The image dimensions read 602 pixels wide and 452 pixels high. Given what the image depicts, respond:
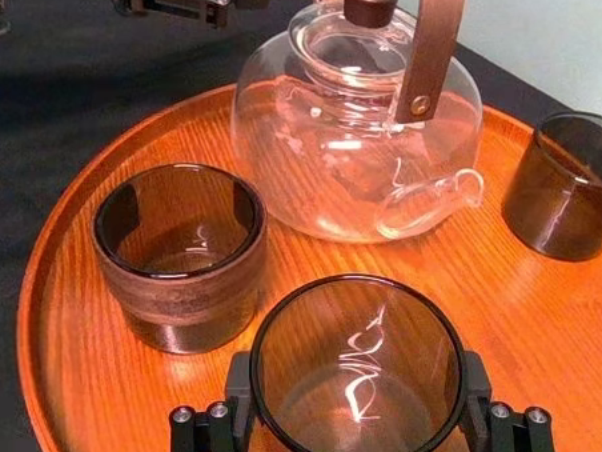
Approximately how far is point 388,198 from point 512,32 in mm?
278

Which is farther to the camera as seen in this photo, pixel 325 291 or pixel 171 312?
pixel 171 312

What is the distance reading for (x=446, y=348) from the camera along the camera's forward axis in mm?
174

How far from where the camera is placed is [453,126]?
265 mm

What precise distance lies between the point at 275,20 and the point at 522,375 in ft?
1.27

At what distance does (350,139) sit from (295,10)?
0.32m

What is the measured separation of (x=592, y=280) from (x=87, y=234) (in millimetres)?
281

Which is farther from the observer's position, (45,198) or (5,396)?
(45,198)

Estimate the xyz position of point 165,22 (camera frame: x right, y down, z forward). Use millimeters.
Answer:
(-122, -186, 480)

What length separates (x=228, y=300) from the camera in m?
0.22

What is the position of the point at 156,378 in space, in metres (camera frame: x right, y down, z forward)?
(-0.063, 0.067, 0.237)

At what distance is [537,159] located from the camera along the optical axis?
275mm

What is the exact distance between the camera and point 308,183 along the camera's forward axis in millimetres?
265

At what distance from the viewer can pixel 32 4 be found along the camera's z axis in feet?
1.60

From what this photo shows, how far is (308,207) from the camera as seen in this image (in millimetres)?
272

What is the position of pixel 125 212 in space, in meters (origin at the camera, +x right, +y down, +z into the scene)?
(-0.079, -0.006, 0.242)

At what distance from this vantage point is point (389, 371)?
199mm

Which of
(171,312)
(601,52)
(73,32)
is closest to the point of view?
(171,312)

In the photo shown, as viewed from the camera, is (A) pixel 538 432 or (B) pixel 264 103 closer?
(A) pixel 538 432

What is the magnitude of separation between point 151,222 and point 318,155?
0.287ft

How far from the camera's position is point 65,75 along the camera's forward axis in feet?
1.34

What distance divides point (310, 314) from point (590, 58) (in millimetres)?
348

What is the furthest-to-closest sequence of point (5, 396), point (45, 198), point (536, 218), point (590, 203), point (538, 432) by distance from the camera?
point (45, 198)
point (536, 218)
point (590, 203)
point (5, 396)
point (538, 432)
